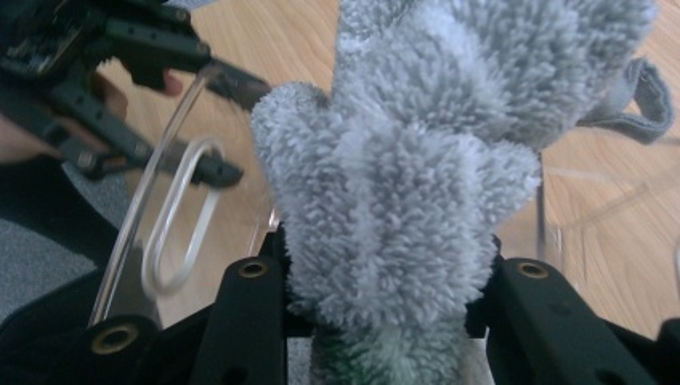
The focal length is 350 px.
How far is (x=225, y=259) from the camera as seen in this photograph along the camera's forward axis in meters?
0.276

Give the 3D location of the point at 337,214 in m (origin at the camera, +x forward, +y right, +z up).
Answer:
(0.069, 0.000, -0.004)

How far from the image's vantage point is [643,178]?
285mm

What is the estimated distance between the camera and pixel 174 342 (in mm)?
64

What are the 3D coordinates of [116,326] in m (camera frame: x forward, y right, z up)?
(0.061, -0.039, -0.024)

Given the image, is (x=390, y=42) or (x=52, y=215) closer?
(x=390, y=42)

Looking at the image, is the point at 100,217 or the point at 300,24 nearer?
the point at 300,24

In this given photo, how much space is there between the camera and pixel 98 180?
0.161m

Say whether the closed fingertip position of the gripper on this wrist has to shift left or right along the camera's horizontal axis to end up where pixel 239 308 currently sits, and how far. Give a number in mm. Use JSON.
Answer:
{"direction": "left", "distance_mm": 27}

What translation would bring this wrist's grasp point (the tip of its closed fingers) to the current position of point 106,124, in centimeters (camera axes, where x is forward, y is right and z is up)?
(4.7, -11.6, 3.8)

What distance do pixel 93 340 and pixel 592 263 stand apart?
309 mm

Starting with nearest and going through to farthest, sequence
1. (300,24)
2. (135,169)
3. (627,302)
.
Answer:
1. (135,169)
2. (627,302)
3. (300,24)

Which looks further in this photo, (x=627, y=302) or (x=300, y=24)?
(x=300, y=24)

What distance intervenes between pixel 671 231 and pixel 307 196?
1.080ft

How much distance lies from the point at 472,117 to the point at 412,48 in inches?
0.67

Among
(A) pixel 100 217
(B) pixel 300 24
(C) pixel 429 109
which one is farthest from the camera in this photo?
(A) pixel 100 217

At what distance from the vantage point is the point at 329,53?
1.154 feet

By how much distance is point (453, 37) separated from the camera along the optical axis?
63 millimetres

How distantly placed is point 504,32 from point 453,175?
0.087 feet

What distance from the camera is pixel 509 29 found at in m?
0.061

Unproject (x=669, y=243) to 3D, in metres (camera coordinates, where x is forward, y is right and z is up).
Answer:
(0.264, 0.251, -0.039)

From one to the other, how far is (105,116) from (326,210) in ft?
0.476

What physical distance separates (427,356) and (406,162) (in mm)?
41

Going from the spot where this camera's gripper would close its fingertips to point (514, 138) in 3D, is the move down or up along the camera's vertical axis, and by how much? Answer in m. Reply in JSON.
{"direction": "up", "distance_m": 0.017}

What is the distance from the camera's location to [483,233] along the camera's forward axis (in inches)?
2.83

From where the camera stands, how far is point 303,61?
0.349m

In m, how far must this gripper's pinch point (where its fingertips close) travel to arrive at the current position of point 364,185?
0.046
